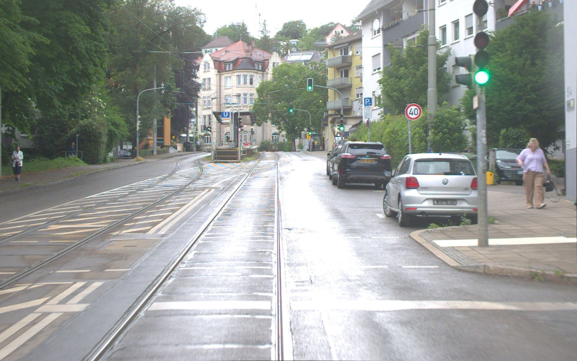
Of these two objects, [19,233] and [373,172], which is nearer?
[19,233]

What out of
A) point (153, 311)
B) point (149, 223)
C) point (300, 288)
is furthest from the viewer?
point (149, 223)

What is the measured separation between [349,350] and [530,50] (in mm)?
38402

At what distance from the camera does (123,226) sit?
2224 cm

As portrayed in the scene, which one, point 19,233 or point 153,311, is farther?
point 19,233

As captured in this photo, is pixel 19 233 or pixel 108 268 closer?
pixel 108 268

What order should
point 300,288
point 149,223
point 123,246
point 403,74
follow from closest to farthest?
point 300,288 < point 123,246 < point 149,223 < point 403,74

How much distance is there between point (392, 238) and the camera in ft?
61.4

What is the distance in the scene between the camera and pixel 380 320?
399 inches

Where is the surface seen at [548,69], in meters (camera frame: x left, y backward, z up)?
(-11.15, -43.85, 4.53)

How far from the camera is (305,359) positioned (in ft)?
26.9

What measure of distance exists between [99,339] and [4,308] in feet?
8.61

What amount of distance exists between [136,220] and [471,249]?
33.3ft

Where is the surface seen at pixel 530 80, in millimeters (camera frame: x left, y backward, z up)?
(-10436, -44060, 4095)

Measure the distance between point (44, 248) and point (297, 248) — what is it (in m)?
4.51

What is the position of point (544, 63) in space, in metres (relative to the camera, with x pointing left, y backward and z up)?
(-11.25, -45.00, 4.91)

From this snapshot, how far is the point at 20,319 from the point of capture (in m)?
10.5

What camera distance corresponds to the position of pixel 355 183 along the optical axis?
36166 millimetres

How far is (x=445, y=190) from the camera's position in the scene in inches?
786

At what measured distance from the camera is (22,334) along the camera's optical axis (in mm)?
9464

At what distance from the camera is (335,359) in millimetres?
8119

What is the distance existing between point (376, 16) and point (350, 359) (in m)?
71.6

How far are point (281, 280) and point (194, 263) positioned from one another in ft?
7.84
